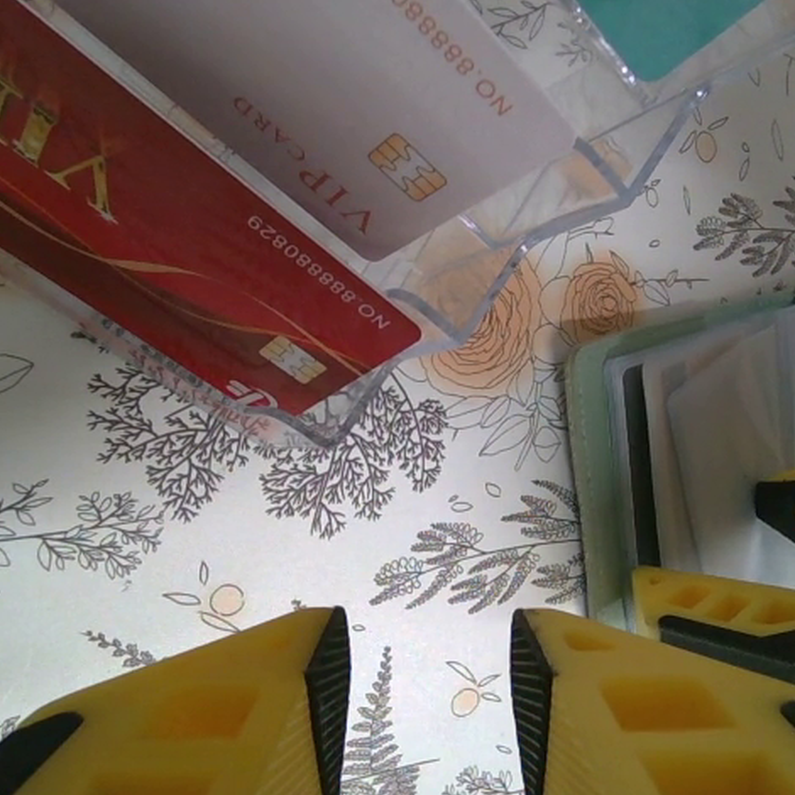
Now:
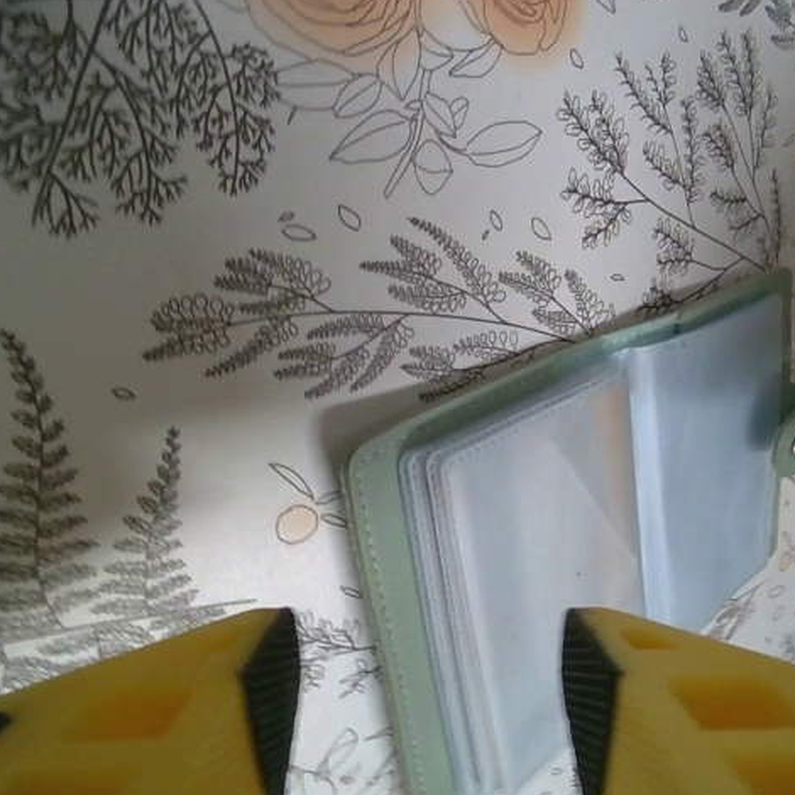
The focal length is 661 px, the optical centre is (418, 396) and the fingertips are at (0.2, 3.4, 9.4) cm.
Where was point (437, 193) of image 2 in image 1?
[550, 460]
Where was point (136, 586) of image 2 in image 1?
[364, 754]
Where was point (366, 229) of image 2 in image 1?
[504, 494]
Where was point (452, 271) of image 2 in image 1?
[564, 510]
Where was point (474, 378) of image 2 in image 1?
[585, 579]
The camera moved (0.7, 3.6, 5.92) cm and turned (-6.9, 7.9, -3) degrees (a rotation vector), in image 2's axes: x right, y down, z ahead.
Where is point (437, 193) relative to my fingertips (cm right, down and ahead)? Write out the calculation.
Same point in image 1: (550, 460)
Lens distortion: small
With the camera's turn undone = (550, 460) rotated by (6.9, -7.9, 3) degrees = (455, 384)
Parallax in y = 384 - 193 = 191 px
Pixels from centre = 384 - 396 = -12 px
Depth = (focal length * move down - pixels from centre * move ahead) / parallax = (661 * 3.6 - (-12) * 5.92) / 191 = (2379.6 - (-71.04)) / 191 = 2450.64 / 191 = 12.8 cm
Right of the camera = (x - centre x) * depth / focal length = (437 - 418) * 12.8 / 661 = 0.4 cm
Down from the camera = (y - centre y) * depth / focal length = (193 - 396) * 12.8 / 661 = -3.9 cm
From the fingertips = (right, down, depth) - fingertips = (0.4, -3.9, 12.8) - (0.2, 3.4, 9.4) = (0.2, -7.3, 3.4) cm
Between the fingers? no
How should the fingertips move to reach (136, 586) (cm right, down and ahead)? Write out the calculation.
Same point in image 1: (364, 754)
Lens distortion: small
With the camera's turn undone = (364, 754) rotated by (6.9, -7.9, 3) degrees = (260, 658)
Parallax in x = 260 - 136 = 124 px
Pixels from centre = 260 - 418 = -158 px
Depth = (focal length * move right - pixels from centre * move ahead) / parallax = (661 * 0.7 - (-158) * 5.92) / 124 = (462.7 - (-935.36)) / 124 = 1398.06 / 124 = 11.3 cm
Right of the camera = (x - centre x) * depth / focal length = (136 - 418) * 11.3 / 661 = -4.8 cm
Down from the camera = (y - centre y) * depth / focal length = (586 - 396) * 11.3 / 661 = 3.2 cm
From the fingertips = (right, down, depth) - fingertips = (-4.8, 3.2, 11.3) - (0.2, 3.4, 9.4) = (-5.0, -0.2, 1.9) cm
Between the fingers? no
